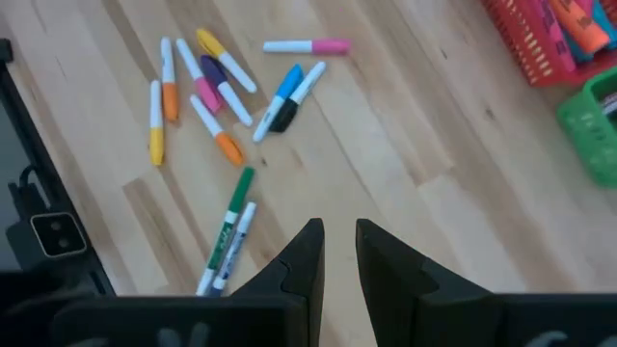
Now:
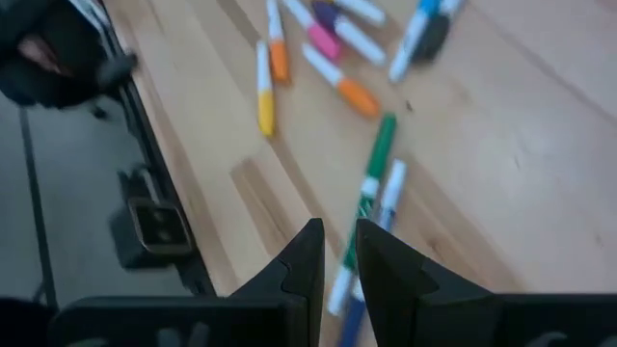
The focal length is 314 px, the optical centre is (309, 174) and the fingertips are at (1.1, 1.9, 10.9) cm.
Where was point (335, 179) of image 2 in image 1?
[208, 207]
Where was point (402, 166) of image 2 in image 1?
[253, 205]
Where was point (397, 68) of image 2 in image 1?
[259, 133]
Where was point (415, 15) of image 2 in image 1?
[275, 98]
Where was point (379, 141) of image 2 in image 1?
[241, 183]
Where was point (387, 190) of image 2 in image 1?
[241, 219]
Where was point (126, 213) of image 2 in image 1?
[24, 227]
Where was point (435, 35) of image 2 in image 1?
[286, 114]
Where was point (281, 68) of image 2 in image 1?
[171, 109]
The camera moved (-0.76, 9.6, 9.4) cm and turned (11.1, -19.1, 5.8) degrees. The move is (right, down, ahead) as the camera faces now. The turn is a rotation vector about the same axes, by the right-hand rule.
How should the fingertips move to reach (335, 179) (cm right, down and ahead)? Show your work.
Match in image 1: (208, 207)
Lens distortion: small
Corrected for the turn = (208, 207) rotated by (-11.1, 19.1, -5.8) degrees = (321, 273)
Parallax in y = 273 - 179 = 94 px
Pixels from centre = 273 - 174 = 99 px
Depth = (focal length * move down - pixels from centre * move ahead) / parallax = (314 * 9.6 - 99 * 9.4) / 94 = (3014.4 - 930.6) / 94 = 2083.8 / 94 = 22.2 cm
Right of the camera = (x - centre x) * depth / focal length = (335 - 309) * 22.2 / 314 = 1.8 cm
Down from the camera = (y - centre y) * depth / focal length = (179 - 174) * 22.2 / 314 = 0.4 cm
From the fingertips = (right, down, depth) - fingertips = (1.8, 0.4, 22.2) - (1.1, 1.9, 10.9) = (0.7, -1.5, 11.3) cm
Would the fingertips close on that exact spot? no
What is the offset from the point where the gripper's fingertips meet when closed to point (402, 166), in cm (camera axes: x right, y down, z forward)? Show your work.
Match in image 1: (253, 205)
Lens distortion: small
Corrected for the turn = (253, 205) rotated by (-11.1, 19.1, -5.8) degrees = (366, 269)
Parallax in y = 269 - 166 = 103 px
Pixels from centre = 269 - 174 = 95 px
Depth = (focal length * move down - pixels from centre * move ahead) / parallax = (314 * 9.6 - 95 * 9.4) / 103 = (3014.4 - 893) / 103 = 2121.4 / 103 = 20.6 cm
Right of the camera = (x - centre x) * depth / focal length = (402 - 309) * 20.6 / 314 = 6.1 cm
Down from the camera = (y - centre y) * depth / focal length = (166 - 174) * 20.6 / 314 = -0.5 cm
From the fingertips = (right, down, depth) - fingertips = (6.1, -0.5, 20.6) - (1.1, 1.9, 10.9) = (5.0, -2.4, 9.7) cm
Would the fingertips close on that exact spot? no
